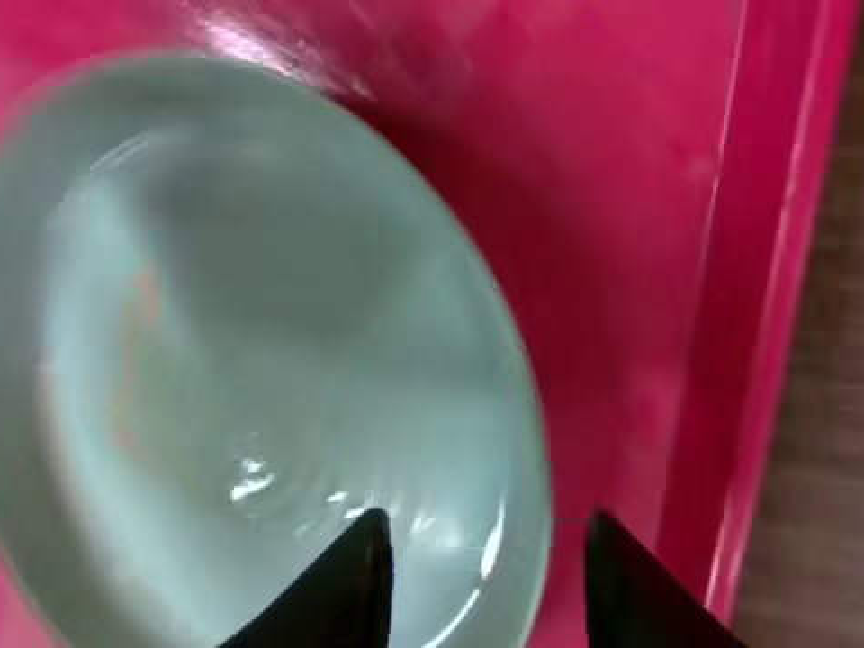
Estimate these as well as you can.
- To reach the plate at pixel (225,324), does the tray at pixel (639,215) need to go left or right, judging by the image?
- Left.
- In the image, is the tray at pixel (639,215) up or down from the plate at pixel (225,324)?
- Up.
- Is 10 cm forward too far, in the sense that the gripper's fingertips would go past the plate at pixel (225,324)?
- Yes.
